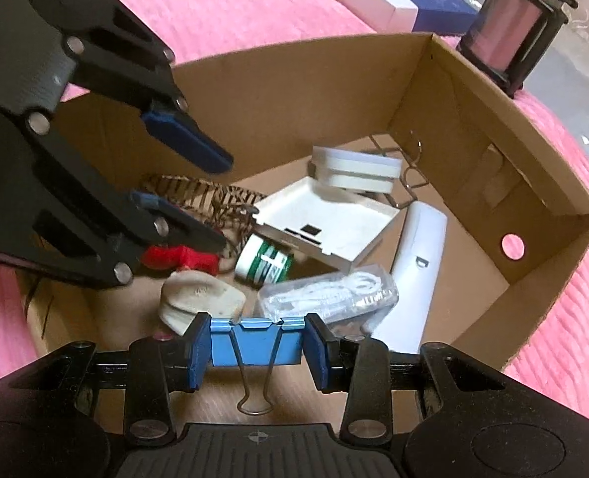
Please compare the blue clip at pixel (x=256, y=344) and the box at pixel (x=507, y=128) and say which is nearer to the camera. the blue clip
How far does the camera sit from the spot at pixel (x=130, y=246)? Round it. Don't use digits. twelve centimetres
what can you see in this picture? black gripper jaws, a blue binder clip, a cardboard box with assorted small items, pink cloth
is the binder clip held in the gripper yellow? no, the binder clip in the gripper is blue.
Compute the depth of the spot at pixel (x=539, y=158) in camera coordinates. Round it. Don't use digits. twenty-three centimetres
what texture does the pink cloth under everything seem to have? fuzzy, fluffy
